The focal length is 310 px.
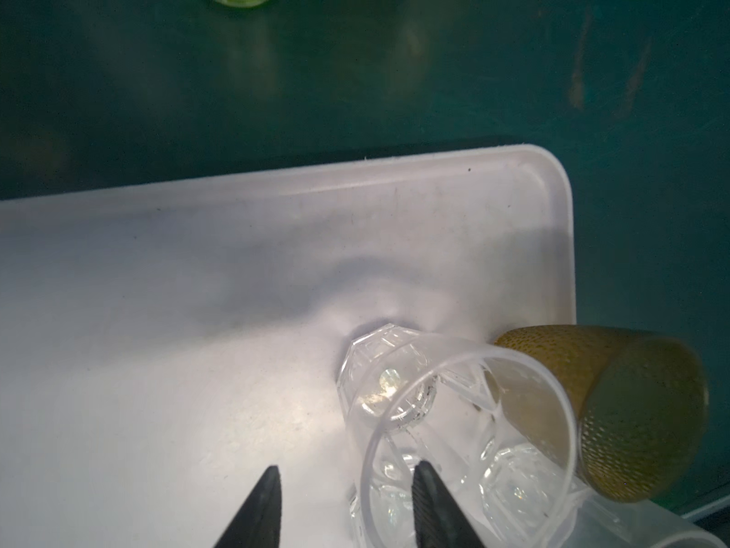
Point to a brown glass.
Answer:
(624,403)

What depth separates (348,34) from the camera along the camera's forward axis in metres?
0.18

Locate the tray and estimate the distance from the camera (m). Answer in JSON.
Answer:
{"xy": [102, 333], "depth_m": 0.143}

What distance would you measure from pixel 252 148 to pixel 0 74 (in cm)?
11.0

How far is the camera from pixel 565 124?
0.719 ft

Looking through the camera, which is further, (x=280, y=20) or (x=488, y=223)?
(x=488, y=223)

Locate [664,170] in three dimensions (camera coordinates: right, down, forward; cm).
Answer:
(21.4, -6.9, 24.4)

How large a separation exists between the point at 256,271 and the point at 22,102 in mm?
124

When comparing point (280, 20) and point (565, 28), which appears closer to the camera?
point (280, 20)

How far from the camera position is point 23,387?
0.439 ft

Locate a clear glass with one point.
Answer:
[388,379]

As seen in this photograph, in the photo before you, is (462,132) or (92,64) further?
(462,132)

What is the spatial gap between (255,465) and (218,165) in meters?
0.16

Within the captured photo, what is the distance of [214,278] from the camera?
0.517ft

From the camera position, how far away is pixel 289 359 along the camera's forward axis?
6.69 inches

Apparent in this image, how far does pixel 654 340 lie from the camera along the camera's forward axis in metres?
0.14

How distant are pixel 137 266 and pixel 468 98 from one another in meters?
0.21

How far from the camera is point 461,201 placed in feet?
0.65

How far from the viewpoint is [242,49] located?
163mm

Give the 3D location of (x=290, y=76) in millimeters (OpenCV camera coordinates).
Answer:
(-40, -97, 170)
